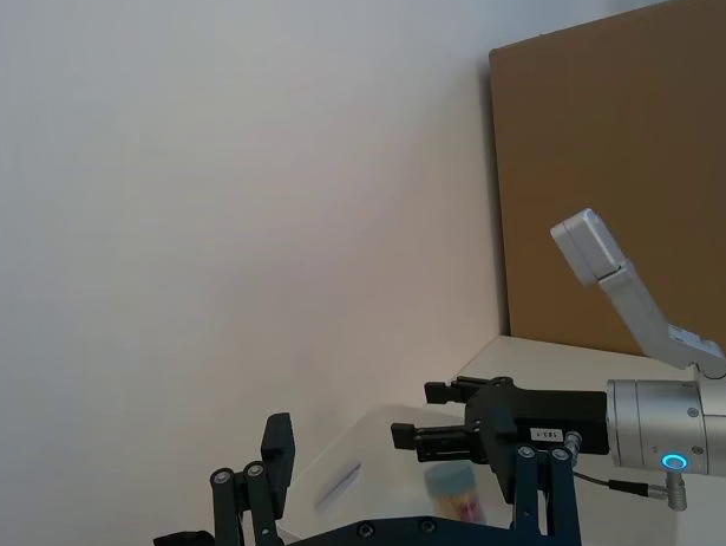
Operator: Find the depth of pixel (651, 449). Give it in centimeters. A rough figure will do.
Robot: Around 28 centimetres.
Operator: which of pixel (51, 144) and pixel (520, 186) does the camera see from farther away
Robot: Pixel (520, 186).
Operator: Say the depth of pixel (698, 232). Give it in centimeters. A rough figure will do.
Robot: Around 68 centimetres.
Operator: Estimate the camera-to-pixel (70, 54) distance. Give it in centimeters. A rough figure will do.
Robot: Around 34 centimetres.
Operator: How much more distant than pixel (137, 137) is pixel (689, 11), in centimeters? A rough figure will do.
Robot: Around 22 centimetres.
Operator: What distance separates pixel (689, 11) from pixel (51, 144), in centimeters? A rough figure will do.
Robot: Around 75 centimetres.
